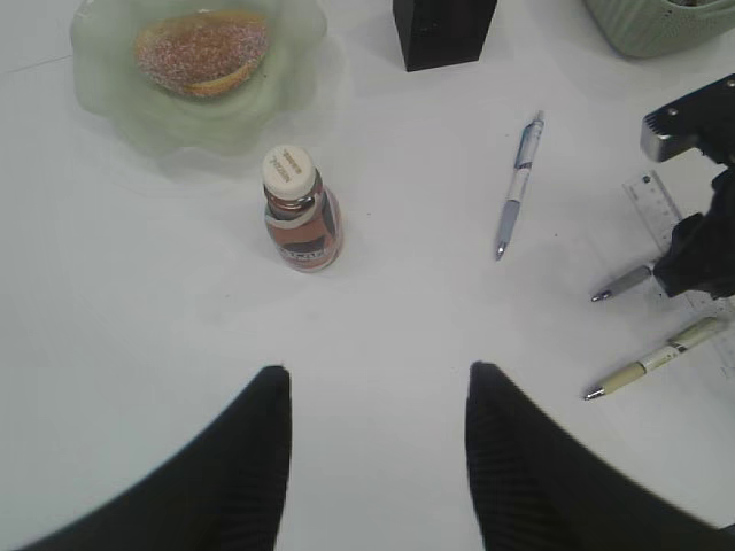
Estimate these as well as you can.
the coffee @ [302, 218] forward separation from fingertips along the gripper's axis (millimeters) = 262
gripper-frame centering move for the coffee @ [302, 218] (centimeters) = left by 4.8, down by 4.0
